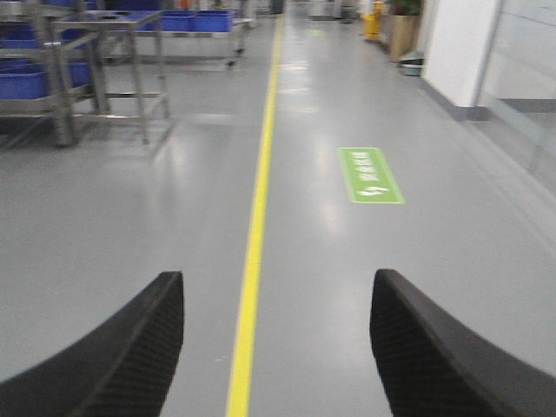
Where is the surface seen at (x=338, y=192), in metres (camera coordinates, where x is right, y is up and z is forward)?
(0.335, 0.010, 2.376)

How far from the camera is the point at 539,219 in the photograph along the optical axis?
2.155 metres

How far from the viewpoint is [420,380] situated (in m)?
0.087

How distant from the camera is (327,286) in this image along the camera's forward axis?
1687mm

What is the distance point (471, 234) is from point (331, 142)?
1265mm

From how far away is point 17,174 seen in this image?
2.567 m

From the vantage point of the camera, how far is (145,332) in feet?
0.290

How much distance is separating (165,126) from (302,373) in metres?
2.452

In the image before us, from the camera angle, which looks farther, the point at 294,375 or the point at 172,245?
the point at 172,245

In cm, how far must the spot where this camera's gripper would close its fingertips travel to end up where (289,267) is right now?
169.2

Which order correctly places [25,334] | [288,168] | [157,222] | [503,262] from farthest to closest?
[288,168] > [157,222] > [503,262] > [25,334]

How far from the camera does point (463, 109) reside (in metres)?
3.441

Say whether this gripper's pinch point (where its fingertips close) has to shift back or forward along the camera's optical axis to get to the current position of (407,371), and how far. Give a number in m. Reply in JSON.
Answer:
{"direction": "back", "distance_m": 0.026}

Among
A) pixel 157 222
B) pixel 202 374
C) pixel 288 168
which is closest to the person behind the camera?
pixel 202 374

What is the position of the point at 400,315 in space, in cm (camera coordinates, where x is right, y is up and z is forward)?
(2.8, -2.7, 9.7)

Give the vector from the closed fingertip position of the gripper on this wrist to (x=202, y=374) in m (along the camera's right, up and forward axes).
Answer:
(-0.230, -0.523, 1.199)

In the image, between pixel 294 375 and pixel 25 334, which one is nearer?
pixel 294 375

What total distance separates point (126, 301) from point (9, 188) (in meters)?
1.294

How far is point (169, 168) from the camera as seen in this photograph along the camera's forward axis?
104.17 inches

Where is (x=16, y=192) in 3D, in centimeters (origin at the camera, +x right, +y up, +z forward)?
(-142.3, 1.0, 235.8)

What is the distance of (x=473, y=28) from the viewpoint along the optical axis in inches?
128.67

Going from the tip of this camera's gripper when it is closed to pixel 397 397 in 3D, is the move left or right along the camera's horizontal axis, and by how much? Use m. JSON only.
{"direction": "right", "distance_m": 0.028}

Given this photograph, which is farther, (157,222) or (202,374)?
(157,222)

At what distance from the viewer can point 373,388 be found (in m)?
1.287

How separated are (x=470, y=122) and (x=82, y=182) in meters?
2.881

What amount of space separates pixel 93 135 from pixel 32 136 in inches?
16.86

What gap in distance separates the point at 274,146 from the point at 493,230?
1.477 metres
